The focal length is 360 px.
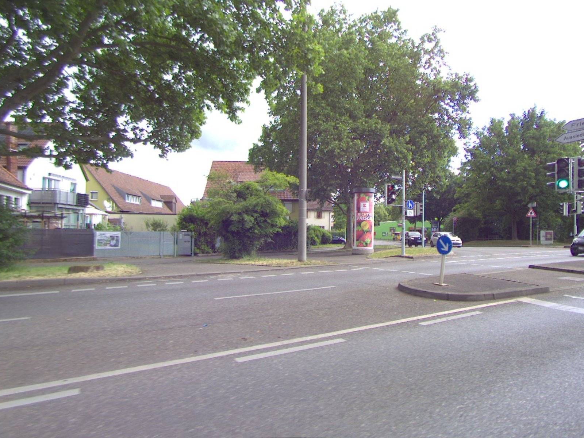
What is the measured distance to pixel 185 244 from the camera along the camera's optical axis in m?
26.5

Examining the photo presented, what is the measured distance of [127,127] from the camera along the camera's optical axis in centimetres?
1457

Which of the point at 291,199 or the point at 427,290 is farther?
the point at 291,199

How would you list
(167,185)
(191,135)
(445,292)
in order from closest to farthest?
(445,292), (191,135), (167,185)

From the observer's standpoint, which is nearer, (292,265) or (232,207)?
(292,265)

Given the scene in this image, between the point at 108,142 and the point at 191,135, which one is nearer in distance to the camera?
the point at 108,142

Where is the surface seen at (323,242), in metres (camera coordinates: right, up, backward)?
(4.77, -3.31, -53.36)

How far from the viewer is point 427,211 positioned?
68.7 meters

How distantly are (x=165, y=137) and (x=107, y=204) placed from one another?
3244 centimetres

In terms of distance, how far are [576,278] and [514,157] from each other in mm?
37390

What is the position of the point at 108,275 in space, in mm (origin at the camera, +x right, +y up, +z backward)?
(-5192, -1540, -10236)

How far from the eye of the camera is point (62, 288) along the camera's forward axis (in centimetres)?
833

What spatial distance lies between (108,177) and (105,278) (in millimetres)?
46600

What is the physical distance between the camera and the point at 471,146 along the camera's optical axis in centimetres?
4475

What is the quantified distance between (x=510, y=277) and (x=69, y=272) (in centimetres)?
1189

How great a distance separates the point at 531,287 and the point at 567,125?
20.7 ft

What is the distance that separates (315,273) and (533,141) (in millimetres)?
43272

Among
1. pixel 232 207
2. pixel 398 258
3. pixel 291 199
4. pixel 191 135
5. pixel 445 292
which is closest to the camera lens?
pixel 445 292

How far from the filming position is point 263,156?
105 ft

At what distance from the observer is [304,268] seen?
12.1 metres

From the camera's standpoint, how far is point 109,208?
156 feet

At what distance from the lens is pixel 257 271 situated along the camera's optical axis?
37.9ft

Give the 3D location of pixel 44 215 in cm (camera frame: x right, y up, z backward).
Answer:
(-1438, 16, -2113)
